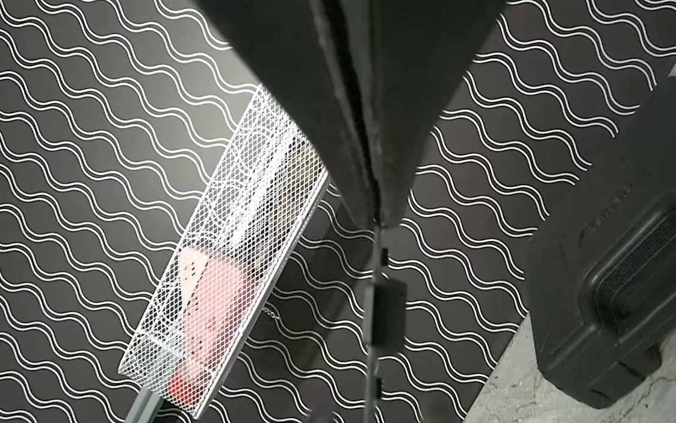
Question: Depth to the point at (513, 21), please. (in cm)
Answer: Approx. 52 cm.

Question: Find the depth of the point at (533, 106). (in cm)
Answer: Approx. 53 cm.

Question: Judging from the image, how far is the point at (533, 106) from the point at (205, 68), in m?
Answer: Approx. 0.46 m.

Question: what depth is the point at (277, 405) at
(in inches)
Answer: Approx. 24 in.

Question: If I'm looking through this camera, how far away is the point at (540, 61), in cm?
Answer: Approx. 52 cm.

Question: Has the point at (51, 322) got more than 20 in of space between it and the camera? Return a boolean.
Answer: True

